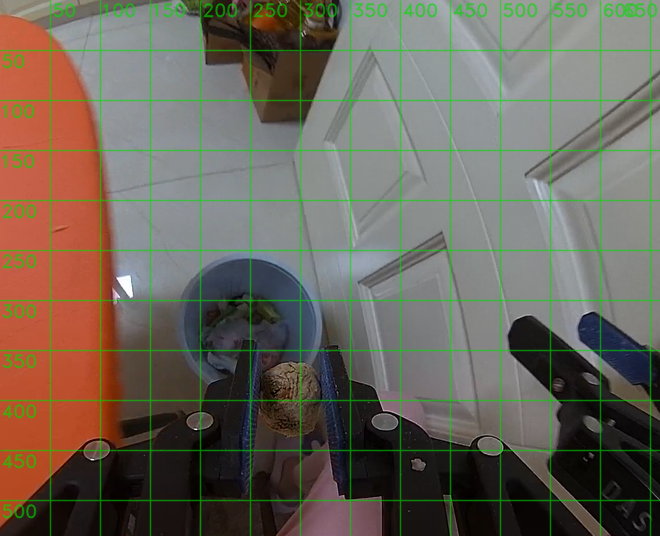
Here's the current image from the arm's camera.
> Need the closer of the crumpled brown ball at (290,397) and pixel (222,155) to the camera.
The nearer one is the crumpled brown ball at (290,397).
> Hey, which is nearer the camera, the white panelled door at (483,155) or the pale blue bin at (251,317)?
The white panelled door is closer.
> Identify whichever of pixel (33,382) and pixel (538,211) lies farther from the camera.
It's pixel (538,211).
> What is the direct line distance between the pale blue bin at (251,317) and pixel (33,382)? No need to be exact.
~69 cm
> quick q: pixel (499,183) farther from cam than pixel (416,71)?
No.
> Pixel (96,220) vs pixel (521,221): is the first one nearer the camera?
Yes.
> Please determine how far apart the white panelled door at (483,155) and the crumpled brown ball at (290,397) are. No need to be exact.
Just about 35 cm.
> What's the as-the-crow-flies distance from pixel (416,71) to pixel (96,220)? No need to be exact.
roughly 44 cm
